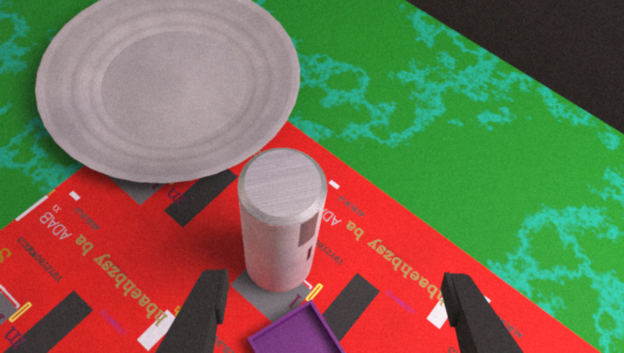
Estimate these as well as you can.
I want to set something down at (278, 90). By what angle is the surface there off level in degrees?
23
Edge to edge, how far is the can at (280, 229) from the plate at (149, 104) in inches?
2.3
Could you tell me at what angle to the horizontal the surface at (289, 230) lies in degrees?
90
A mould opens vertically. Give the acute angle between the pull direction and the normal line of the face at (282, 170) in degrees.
0
